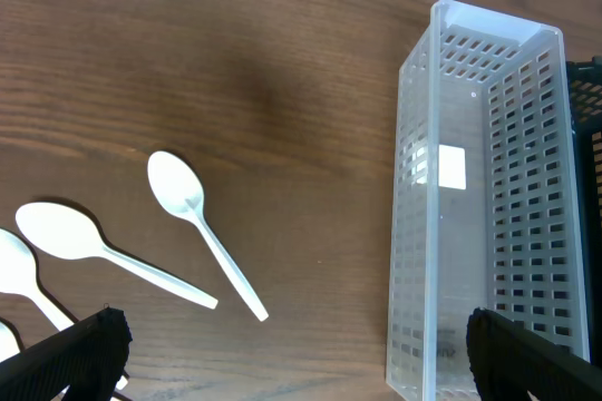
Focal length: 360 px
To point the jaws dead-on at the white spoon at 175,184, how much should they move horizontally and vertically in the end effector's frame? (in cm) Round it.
It's 10 cm left and 5 cm down in the gripper's frame.

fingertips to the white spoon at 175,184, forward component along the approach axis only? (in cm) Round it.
22 cm ahead.

